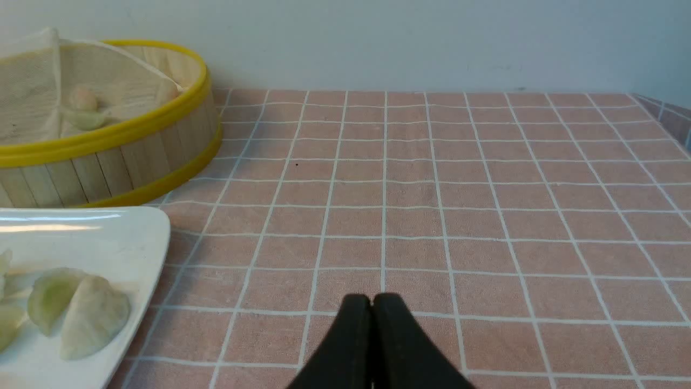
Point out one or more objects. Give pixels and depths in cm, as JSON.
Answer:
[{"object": "plate", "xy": [129, 237], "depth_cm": 36.9}]

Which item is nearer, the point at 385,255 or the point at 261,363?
the point at 261,363

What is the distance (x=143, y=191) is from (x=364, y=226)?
0.637 ft

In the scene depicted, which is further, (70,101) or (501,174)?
(70,101)

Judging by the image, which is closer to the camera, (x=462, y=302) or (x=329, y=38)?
(x=462, y=302)

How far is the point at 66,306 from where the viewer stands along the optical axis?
317 millimetres

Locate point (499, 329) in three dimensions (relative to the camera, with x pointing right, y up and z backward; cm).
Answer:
(8.9, -7.8, -30.6)

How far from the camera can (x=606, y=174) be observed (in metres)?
0.44

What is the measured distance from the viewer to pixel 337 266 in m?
0.36

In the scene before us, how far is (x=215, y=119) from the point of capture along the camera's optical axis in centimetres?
49.5

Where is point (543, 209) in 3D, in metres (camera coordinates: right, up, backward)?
(0.155, -0.005, -0.406)

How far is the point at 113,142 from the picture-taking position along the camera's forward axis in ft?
1.27

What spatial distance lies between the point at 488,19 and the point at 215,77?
1.098ft

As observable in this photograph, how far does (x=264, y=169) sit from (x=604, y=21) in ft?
1.33

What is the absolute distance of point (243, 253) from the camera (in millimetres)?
370

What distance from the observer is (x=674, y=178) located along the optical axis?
0.43 m

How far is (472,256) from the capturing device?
1.186ft

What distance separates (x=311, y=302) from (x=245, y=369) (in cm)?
6.2
